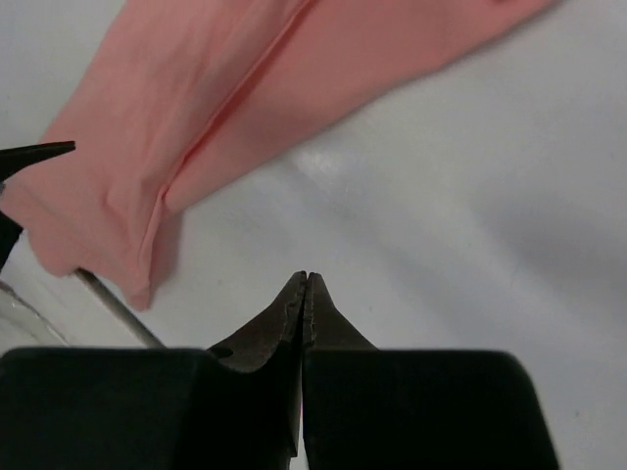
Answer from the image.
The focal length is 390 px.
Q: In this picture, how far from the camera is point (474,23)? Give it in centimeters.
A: The camera is 22.5 centimeters from point (474,23).
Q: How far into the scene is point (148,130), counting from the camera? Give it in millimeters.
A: It's roughly 316 millimeters from the lens.
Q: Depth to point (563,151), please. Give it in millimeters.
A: Approximately 233 millimeters.
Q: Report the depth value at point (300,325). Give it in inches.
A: Somewhere near 3.7 inches.
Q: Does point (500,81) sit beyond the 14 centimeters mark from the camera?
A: yes
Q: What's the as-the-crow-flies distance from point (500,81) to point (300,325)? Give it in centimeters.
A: 21.5 centimeters or so.
